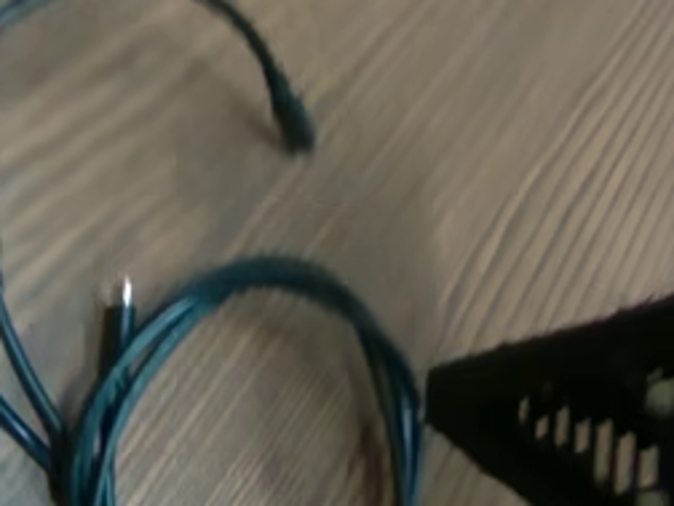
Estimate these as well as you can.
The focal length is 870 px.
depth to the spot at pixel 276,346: 11.8 in.
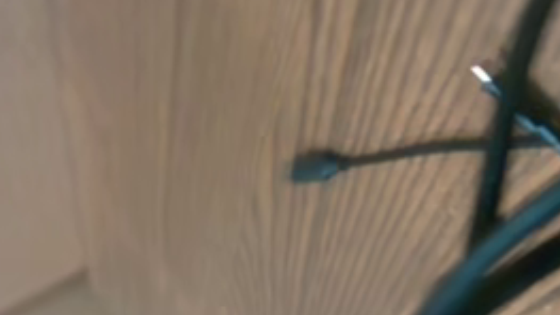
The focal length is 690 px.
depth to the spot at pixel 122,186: 26.6 in.
